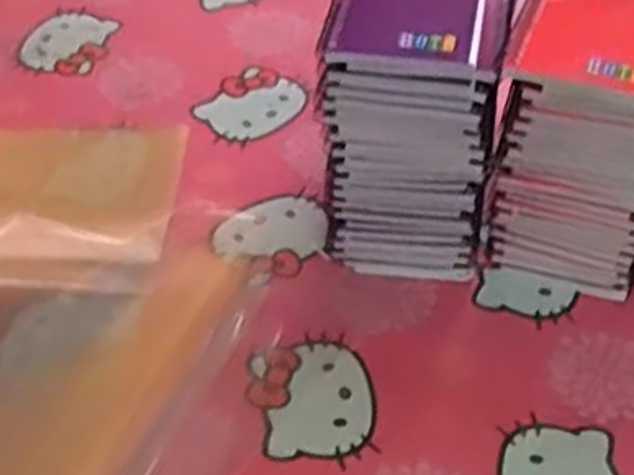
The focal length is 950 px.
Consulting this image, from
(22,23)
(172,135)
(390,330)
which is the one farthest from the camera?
(22,23)

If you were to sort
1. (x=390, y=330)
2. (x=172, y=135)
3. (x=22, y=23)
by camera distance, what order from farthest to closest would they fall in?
(x=22, y=23), (x=172, y=135), (x=390, y=330)

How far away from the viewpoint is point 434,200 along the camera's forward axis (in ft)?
1.904

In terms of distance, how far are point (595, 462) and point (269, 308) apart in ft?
0.729

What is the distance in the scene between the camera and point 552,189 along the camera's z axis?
54.7 centimetres

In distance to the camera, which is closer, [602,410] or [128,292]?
[602,410]

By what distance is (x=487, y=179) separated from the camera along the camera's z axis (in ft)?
1.828

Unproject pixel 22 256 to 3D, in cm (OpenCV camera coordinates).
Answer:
(-19.1, 1.3, 64.9)

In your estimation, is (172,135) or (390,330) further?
(172,135)

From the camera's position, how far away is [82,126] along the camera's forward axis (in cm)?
74.3

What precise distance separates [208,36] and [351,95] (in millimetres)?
306

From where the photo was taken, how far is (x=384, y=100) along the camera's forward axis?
1.732 feet

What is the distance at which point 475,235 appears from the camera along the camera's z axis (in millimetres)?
597

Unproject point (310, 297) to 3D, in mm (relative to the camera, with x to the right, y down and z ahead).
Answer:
(-4, 39, 618)

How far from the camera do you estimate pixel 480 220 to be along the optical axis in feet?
1.926

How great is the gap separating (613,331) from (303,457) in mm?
207

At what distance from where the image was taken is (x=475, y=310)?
0.599m

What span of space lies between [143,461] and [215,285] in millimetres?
129

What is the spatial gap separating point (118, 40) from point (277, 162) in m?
0.208

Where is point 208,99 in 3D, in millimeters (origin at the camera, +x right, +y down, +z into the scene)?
(-82, -107, 754)

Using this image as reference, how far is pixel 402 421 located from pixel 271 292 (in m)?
0.128

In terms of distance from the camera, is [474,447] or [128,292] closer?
[474,447]

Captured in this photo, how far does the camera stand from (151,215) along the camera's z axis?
672 millimetres
